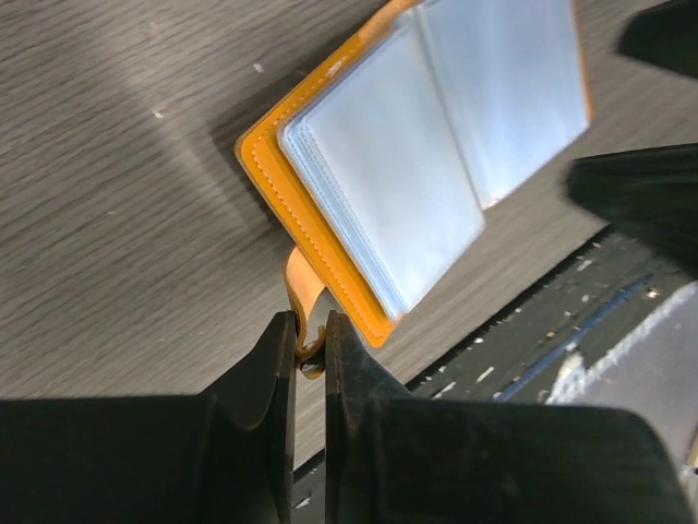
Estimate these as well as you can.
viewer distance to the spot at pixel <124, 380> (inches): 6
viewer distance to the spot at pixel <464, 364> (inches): 11
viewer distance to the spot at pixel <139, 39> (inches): 5
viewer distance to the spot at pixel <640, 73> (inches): 10
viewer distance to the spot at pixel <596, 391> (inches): 15
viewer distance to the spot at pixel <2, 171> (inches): 5
